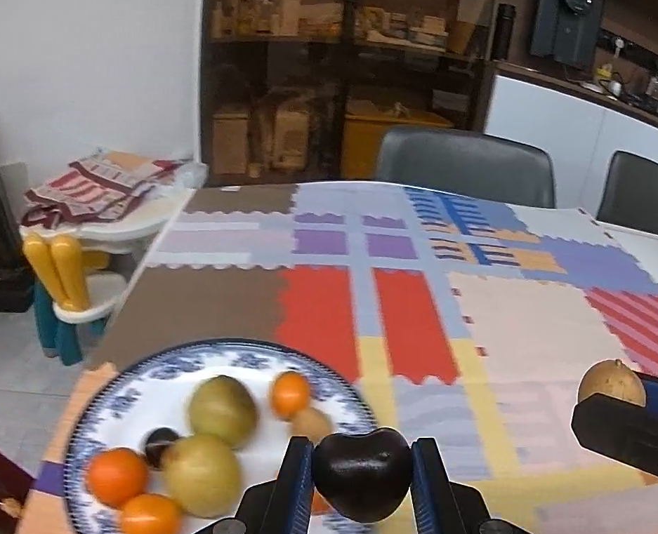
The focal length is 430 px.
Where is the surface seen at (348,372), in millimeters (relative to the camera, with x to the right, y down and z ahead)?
(16, 85, 343)

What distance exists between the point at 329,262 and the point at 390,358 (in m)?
0.168

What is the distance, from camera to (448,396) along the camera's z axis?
32.3 centimetres

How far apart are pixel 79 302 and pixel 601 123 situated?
1.681m

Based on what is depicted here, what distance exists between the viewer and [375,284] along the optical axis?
46.2cm

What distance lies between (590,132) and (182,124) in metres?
1.410

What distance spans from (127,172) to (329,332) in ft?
4.144

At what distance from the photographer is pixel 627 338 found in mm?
408

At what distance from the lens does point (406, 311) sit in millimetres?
421

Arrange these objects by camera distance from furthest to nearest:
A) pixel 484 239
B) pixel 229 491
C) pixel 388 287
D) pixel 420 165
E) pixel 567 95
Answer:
pixel 567 95, pixel 420 165, pixel 484 239, pixel 388 287, pixel 229 491

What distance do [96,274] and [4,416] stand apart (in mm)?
574

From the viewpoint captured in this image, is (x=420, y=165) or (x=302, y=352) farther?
(x=420, y=165)

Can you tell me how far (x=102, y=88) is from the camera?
4.624 feet

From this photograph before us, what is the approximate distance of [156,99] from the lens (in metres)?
1.461

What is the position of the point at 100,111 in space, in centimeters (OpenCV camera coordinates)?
(-89.0, -64.3, 145.3)

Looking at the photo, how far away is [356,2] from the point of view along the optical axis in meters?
1.054

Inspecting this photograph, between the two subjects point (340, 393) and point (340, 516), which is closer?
point (340, 516)

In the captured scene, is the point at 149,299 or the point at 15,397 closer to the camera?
the point at 149,299

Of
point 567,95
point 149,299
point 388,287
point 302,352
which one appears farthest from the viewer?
point 567,95

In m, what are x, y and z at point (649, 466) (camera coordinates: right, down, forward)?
(0.095, 0.055, 0.091)

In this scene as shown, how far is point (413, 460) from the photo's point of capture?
0.362ft

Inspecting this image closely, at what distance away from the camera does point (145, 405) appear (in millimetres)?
288

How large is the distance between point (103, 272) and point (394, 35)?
3.881 feet
